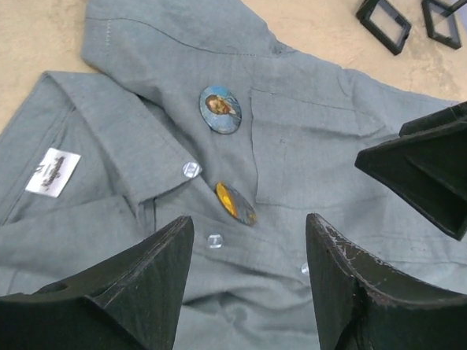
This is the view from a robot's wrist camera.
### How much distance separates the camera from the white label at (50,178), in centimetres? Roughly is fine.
22 centimetres from the camera.

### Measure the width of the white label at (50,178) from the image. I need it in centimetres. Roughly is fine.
2 centimetres wide.

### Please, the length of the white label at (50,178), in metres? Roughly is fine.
Maybe 0.03 metres.

